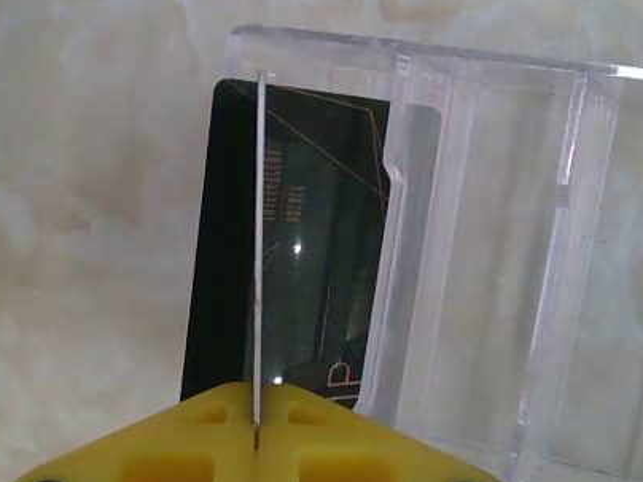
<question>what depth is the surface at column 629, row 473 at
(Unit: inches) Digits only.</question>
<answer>7.3</answer>
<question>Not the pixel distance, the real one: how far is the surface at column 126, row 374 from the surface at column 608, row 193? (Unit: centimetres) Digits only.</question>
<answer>15.5</answer>
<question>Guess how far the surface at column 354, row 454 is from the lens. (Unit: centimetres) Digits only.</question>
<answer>7.3</answer>
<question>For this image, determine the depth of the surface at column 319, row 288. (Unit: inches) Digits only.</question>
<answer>4.4</answer>
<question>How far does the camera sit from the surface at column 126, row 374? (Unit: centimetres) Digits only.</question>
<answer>20.7</answer>
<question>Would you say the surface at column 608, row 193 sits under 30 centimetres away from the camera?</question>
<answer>Yes.</answer>
